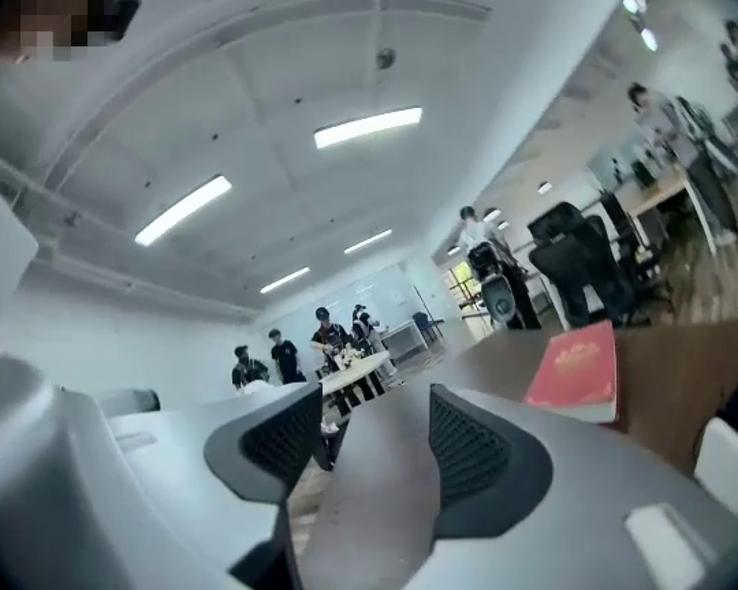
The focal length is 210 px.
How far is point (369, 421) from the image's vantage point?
0.701 m

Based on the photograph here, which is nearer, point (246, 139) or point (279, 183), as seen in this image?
point (246, 139)

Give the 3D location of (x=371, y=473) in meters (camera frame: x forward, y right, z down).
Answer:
(0.397, 0.001, 0.417)

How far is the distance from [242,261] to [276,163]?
278.9cm

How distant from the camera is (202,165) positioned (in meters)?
1.990

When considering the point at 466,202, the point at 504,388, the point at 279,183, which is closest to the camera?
the point at 504,388

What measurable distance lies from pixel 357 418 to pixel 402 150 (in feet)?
14.210

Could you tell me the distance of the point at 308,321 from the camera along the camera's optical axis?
5.586 m

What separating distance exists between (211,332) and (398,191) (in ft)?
18.205

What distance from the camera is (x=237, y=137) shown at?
1.915 m

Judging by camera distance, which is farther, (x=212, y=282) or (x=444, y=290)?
(x=444, y=290)

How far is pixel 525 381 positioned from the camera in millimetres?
421

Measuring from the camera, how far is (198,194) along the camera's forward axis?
5.081 feet

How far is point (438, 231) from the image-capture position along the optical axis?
16.358ft

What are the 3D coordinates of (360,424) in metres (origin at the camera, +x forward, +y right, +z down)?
(0.709, -0.037, 0.487)

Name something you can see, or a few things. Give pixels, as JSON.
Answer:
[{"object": "red book", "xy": [581, 372]}]

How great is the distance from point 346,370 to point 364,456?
1.709m

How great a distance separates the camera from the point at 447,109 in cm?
254.8
